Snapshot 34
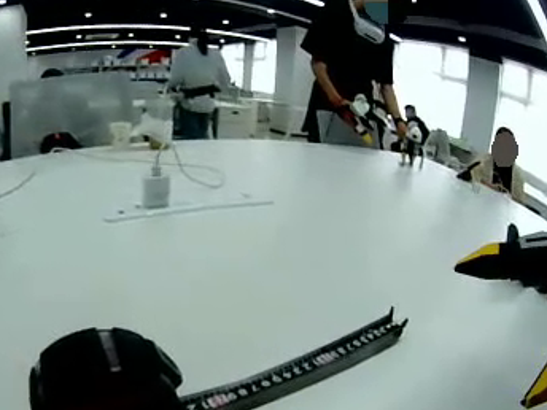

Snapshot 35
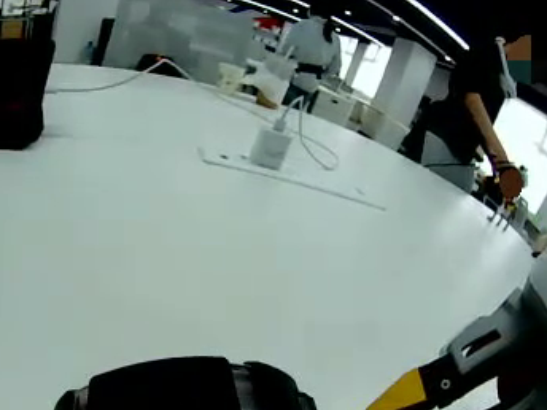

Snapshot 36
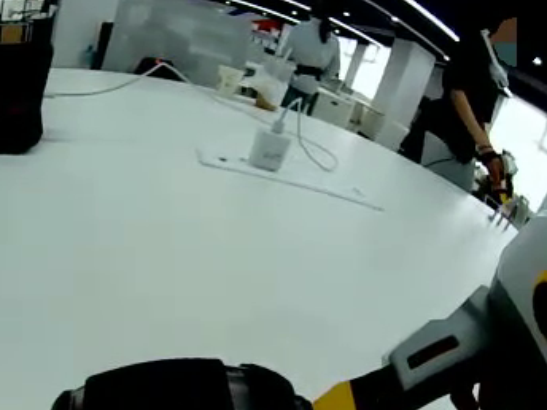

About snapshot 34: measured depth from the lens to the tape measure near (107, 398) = 0.123 m
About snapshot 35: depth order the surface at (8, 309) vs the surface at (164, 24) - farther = the surface at (164, 24)
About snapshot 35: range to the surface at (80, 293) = 0.178 m
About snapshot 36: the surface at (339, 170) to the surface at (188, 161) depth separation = 0.230 m
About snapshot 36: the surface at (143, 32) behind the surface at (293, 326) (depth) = 0.716 m
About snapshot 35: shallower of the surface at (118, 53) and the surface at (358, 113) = the surface at (118, 53)
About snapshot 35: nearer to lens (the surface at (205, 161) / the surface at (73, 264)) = the surface at (73, 264)
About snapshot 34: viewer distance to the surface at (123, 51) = 5.591 m
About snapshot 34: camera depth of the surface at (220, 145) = 1.129 m
